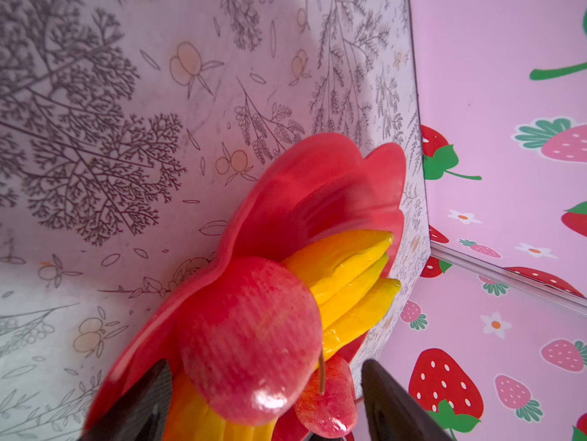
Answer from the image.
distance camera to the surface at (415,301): 824 millimetres.
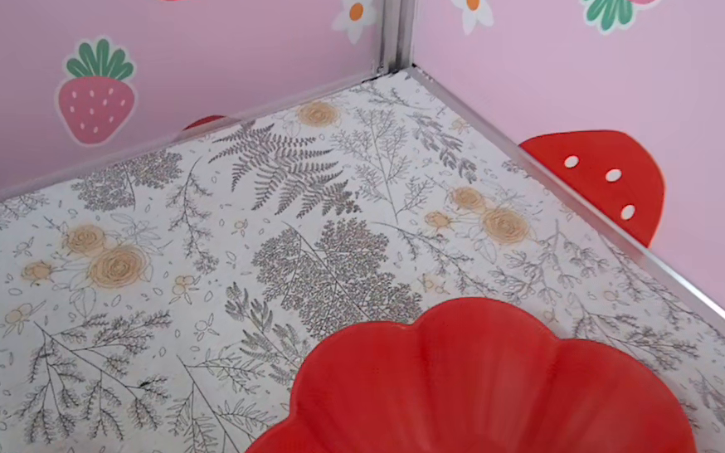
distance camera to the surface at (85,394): 343 millimetres.
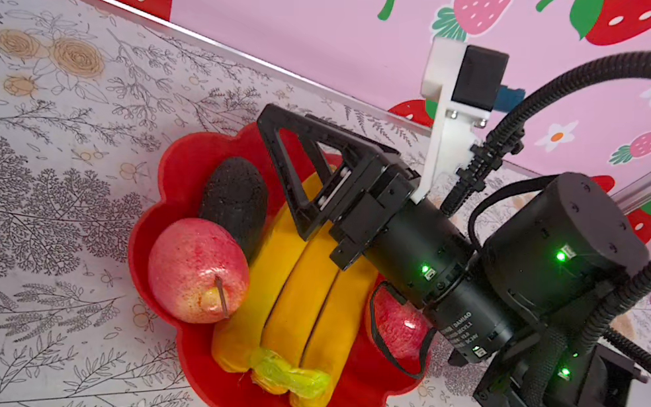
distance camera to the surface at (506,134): 264 millimetres.
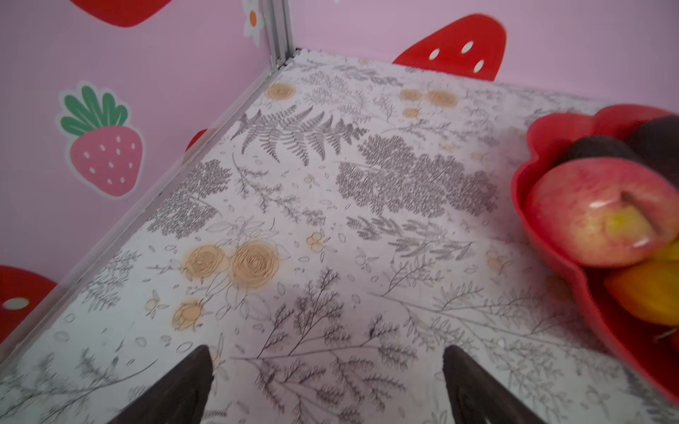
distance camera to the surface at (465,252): 194 millimetres.
